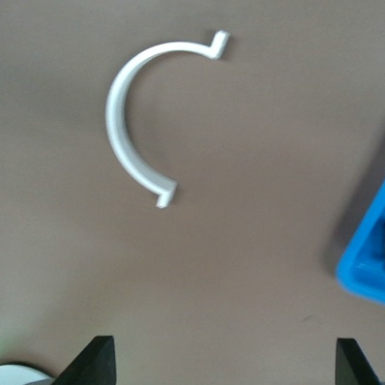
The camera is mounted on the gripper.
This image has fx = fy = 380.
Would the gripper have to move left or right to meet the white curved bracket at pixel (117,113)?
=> left
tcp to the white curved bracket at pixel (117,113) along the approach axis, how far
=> 24.8 cm
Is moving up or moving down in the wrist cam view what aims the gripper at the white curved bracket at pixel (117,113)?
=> up
